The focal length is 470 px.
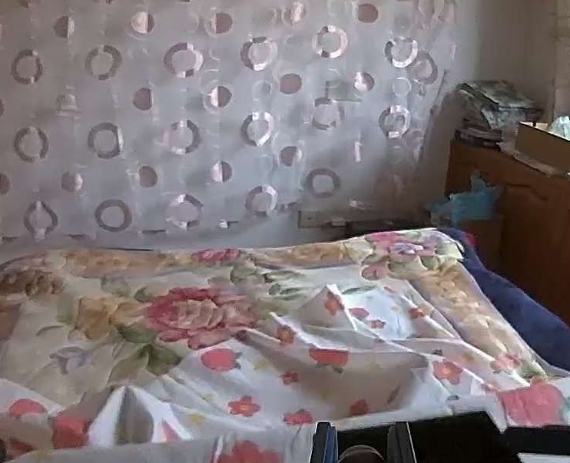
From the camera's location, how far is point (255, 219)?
2118mm

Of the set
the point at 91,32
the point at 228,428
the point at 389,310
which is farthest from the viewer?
the point at 91,32

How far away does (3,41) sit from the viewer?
156.2cm

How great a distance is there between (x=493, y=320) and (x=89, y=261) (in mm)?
1057

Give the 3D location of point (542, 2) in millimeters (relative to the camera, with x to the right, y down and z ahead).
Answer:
(1159, -1177, 1854)

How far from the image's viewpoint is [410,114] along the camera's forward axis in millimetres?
2094

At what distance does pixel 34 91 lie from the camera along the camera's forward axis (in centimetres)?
167.2

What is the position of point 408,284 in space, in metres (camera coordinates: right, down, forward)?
(0.319, 0.135, 1.194)

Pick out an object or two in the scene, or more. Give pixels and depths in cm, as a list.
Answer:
- box (463,450): 29.0 cm
- bed (210,319): 102.6 cm

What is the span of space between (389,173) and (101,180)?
4.216ft

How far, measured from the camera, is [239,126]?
6.424 feet

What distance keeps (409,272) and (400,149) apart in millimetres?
1042

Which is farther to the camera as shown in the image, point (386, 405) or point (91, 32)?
point (91, 32)

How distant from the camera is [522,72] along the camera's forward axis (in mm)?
2094

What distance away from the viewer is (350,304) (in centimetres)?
109.7

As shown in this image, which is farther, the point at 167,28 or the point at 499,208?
the point at 499,208

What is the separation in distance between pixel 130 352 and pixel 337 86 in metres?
1.485

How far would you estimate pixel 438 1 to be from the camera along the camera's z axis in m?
1.934
